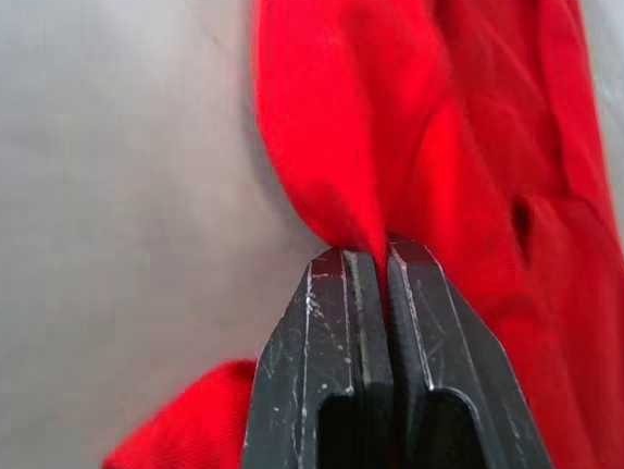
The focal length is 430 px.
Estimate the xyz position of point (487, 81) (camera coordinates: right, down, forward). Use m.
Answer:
(0.061, -0.053, 0.145)

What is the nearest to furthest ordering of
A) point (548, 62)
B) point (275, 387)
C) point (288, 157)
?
point (275, 387)
point (288, 157)
point (548, 62)

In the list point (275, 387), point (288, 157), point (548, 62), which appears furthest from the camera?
point (548, 62)

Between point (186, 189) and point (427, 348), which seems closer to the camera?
point (427, 348)

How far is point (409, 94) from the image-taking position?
0.105 m

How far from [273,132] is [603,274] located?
4.70 inches

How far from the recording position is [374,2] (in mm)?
104

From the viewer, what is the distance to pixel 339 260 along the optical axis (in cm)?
7.5

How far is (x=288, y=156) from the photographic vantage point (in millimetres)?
90

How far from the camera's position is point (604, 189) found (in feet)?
0.498

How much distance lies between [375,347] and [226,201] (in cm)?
5.4

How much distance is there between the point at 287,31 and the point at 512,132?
0.090 meters

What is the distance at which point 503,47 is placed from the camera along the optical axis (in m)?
0.153

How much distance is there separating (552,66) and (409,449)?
16.2 centimetres

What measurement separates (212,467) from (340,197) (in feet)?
0.169

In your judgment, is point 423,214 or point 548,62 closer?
point 423,214

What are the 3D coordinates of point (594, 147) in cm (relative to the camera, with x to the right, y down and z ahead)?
(10.7, -3.3, 15.7)

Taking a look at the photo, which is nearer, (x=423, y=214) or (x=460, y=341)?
(x=460, y=341)

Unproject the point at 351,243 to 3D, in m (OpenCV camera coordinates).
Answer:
(0.008, 0.002, 0.083)

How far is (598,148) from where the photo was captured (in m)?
0.159

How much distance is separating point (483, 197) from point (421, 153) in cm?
2.0

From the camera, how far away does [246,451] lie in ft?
0.170

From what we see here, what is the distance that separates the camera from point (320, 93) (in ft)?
0.298
